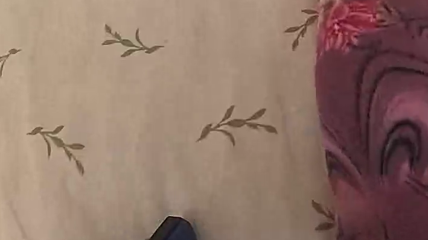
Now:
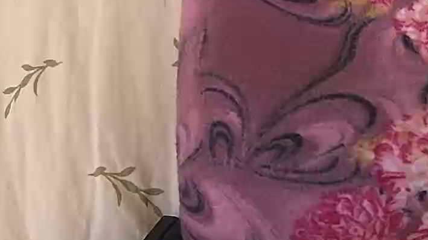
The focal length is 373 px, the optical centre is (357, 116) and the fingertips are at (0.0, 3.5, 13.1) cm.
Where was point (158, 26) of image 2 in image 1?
[292, 187]
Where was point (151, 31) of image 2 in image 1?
[286, 194]
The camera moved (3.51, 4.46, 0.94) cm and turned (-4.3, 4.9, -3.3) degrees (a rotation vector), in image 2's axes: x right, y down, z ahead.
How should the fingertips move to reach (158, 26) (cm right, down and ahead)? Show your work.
Same point in image 1: (292, 187)
Lens distortion: too large to triangulate
Estimated depth ≈ 11.2 cm
Right of the camera ≈ -6.8 cm
Down from the camera ≈ -3.1 cm
Offset = (right, down, depth) - fingertips = (-6.8, -3.1, 11.2) - (0.0, 3.5, 13.1) = (-6.8, -6.6, -1.9) cm
Would closing now pinch that exact spot? no
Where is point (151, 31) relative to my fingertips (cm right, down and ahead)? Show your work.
Same point in image 1: (286, 194)
Lens distortion: too large to triangulate
Estimated depth ≈ 11.1 cm
Right of the camera ≈ -7.0 cm
Down from the camera ≈ -2.9 cm
Offset = (right, down, depth) - fingertips = (-7.0, -2.9, 11.1) - (0.0, 3.5, 13.1) = (-7.0, -6.4, -2.0) cm
Would closing now pinch that exact spot? no
